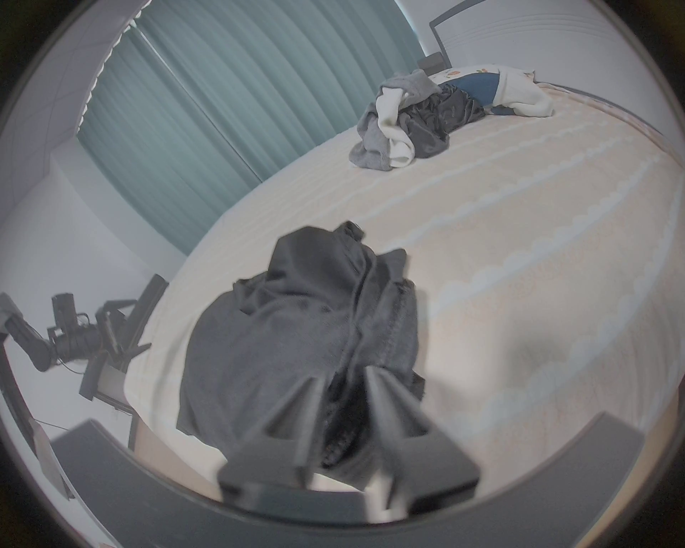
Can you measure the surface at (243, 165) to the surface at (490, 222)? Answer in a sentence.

The estimated distance from the surface at (490, 222) to the surface at (243, 165) is 72.4 inches.

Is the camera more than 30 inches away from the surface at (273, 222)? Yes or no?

No.

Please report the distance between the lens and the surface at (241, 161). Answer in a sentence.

The surface at (241, 161) is at a depth of 52.9 inches.

